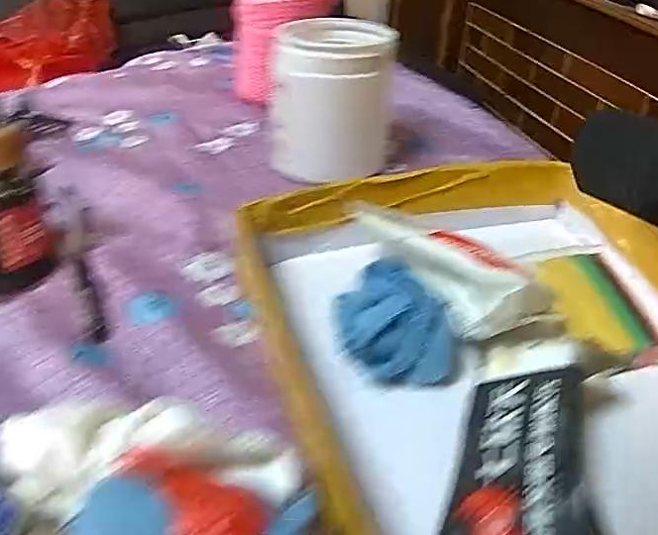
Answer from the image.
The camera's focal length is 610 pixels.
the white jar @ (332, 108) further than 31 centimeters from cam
yes

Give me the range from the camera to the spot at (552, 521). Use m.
0.185 meters

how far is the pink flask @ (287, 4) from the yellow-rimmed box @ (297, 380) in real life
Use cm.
38.6 centimeters

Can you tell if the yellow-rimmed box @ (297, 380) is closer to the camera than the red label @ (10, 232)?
yes

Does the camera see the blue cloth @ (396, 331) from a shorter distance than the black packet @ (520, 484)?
no

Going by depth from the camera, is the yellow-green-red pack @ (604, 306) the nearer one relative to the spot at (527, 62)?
yes

